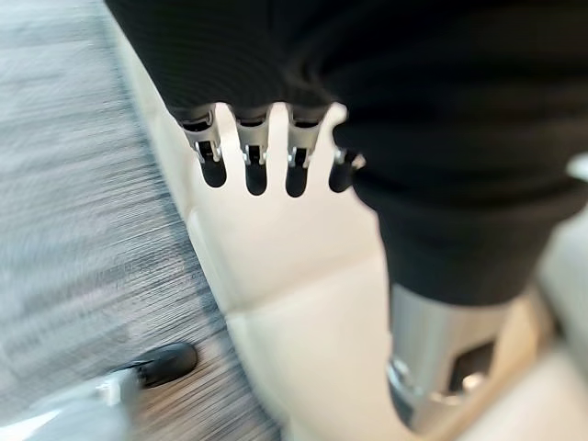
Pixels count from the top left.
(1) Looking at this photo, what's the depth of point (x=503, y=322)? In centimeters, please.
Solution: Approx. 6.9 cm
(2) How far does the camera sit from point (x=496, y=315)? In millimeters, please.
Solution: Approx. 61 mm
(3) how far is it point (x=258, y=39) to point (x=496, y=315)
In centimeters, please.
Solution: Approx. 8.2 cm
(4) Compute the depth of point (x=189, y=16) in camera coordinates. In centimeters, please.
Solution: Approx. 6.3 cm
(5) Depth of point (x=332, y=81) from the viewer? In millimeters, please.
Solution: Approx. 66 mm
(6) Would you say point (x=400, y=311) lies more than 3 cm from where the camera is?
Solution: Yes
